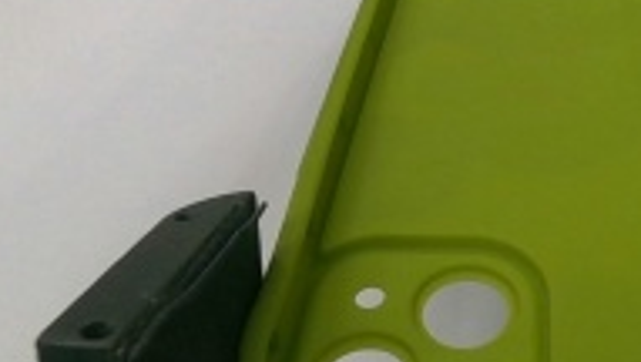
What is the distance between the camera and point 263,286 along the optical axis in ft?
0.314

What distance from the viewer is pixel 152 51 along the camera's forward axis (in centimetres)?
29.6

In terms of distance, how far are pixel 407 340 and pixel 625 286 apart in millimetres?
29

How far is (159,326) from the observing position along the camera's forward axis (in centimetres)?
7.1

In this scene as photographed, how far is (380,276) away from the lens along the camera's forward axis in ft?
0.325

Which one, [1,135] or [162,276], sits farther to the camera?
[1,135]

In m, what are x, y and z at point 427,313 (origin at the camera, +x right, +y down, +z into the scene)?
(0.014, 0.018, 0.095)

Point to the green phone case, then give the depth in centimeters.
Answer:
(552,209), 10.1 centimeters

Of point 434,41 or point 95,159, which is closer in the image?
point 434,41

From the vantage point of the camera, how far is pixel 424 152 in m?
0.122

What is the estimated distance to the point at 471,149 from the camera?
12.0cm

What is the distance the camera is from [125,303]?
0.073m

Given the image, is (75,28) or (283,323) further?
(75,28)

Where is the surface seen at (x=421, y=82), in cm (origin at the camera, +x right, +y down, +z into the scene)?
(2.0, -2.0, 14.5)

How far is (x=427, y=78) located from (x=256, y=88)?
0.132 m

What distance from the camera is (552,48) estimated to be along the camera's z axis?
0.146m

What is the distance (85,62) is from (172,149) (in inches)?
2.48

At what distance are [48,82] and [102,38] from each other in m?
0.026
